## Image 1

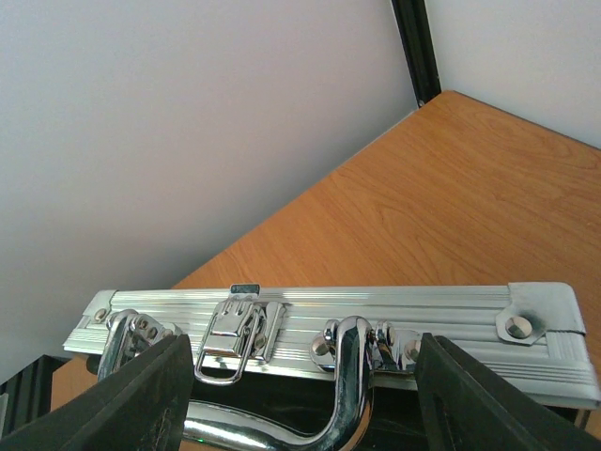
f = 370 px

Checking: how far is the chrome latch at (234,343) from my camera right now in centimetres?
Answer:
about 12.5 cm
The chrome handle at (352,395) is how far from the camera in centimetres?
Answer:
about 9.3 cm
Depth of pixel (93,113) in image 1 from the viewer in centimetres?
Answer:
about 41.0 cm
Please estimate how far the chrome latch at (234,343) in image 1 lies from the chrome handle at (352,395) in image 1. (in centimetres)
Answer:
about 4.8 cm
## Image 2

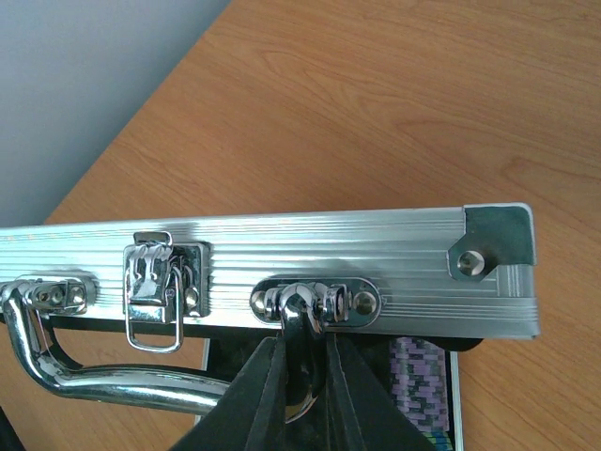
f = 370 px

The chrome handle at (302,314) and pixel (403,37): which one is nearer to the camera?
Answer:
the chrome handle at (302,314)
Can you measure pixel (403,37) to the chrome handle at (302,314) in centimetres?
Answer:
about 40.5 cm
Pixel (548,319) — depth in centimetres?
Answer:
about 28.1 cm
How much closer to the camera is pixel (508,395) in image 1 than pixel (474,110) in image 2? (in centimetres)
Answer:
29.0 cm
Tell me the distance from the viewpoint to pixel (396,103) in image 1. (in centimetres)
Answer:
about 58.3 cm
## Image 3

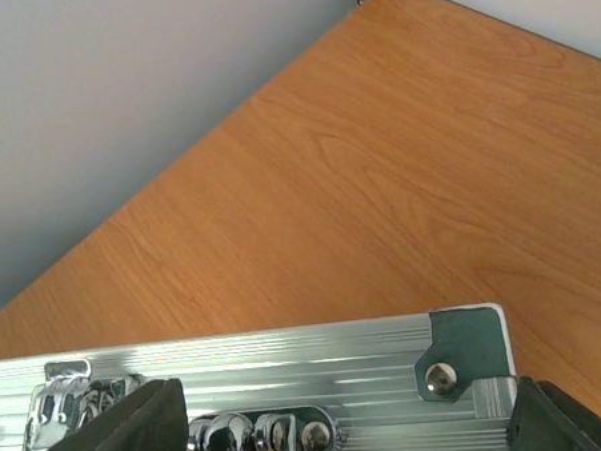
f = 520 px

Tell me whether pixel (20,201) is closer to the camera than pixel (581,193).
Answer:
no
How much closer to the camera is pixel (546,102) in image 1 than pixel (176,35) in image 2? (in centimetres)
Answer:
13.4 cm
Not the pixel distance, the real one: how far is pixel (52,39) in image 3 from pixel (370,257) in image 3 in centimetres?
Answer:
about 33.6 cm
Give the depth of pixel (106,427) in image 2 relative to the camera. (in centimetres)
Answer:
about 35.6 cm
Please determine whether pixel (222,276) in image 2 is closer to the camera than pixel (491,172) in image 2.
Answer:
yes
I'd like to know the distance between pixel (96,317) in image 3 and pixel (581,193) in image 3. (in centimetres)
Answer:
about 41.1 cm
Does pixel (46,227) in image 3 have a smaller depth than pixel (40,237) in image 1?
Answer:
no
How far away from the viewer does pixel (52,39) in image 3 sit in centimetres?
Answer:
about 47.1 cm
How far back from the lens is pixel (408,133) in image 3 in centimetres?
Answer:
about 44.7 cm
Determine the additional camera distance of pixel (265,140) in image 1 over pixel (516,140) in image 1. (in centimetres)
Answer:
about 9.7 cm
